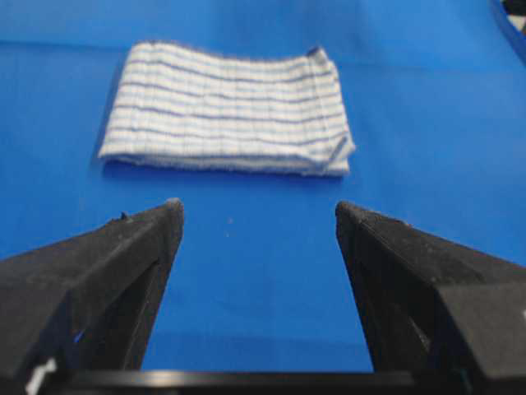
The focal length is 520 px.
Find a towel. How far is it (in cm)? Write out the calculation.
Location: (192, 109)
Endpoints: (114, 102), (344, 112)
Size in pixels = sqrt((344 - 114)^2 + (112 - 102)^2) = 230 px
Real size: about 18.4 cm
Distance from the camera = focal length * real size / size in pixels = 520 * 18.4 / 230 = 41.6 cm
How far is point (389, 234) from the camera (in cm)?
12.5
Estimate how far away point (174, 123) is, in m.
0.406
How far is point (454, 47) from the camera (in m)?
0.537
